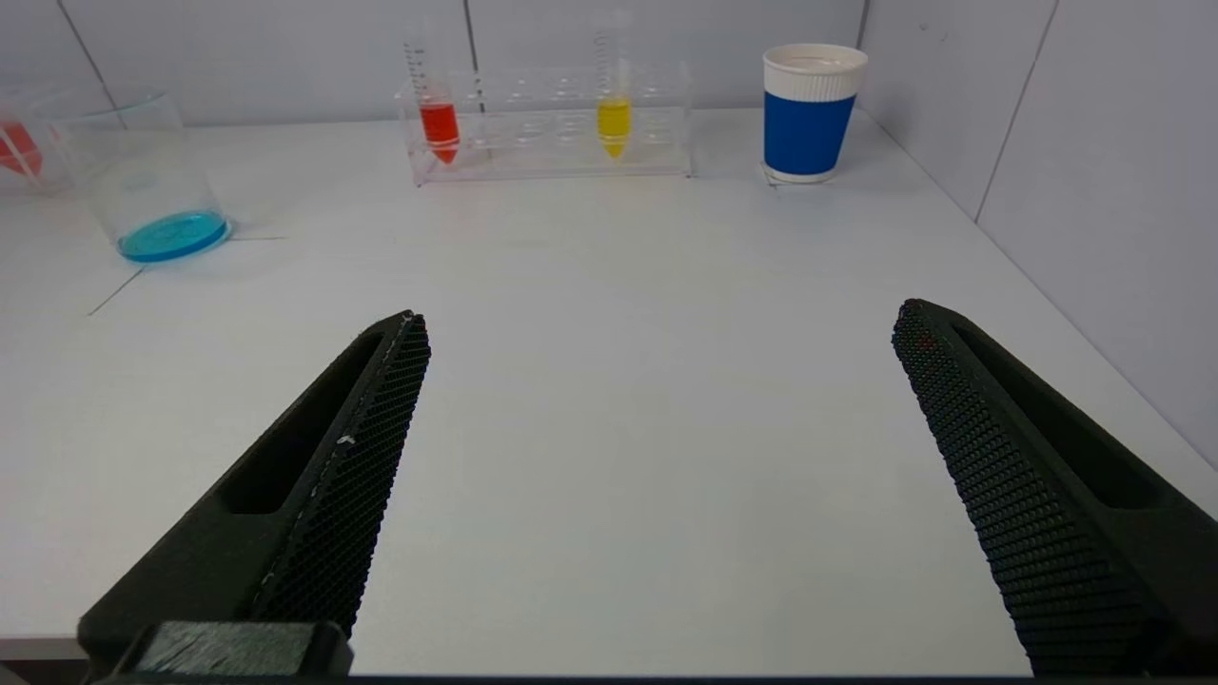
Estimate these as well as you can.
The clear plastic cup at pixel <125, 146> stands 10.4 cm high.
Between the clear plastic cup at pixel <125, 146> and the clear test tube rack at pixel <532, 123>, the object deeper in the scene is the clear test tube rack.
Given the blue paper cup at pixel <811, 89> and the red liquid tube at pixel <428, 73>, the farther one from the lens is the red liquid tube.
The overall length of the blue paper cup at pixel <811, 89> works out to 10.8 cm.
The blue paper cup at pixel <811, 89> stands 9.0 cm high.
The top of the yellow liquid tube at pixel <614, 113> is 5.8 cm above the table.
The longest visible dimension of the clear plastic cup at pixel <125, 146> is 14.1 cm.
